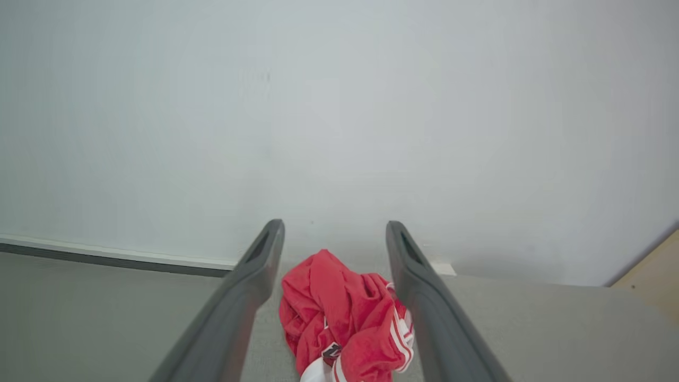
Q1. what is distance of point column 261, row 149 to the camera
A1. It's 21.8 in away.

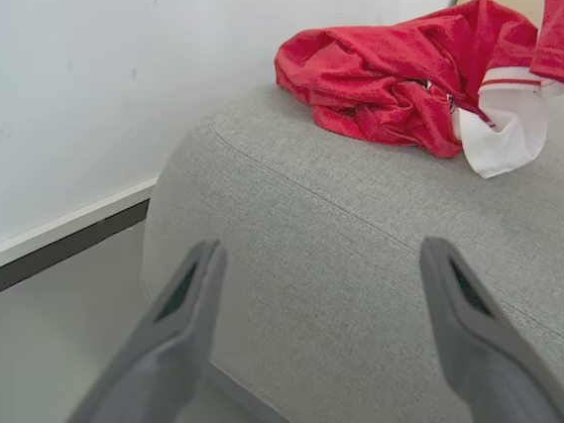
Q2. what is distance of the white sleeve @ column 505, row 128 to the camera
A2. It's 15.2 in away.

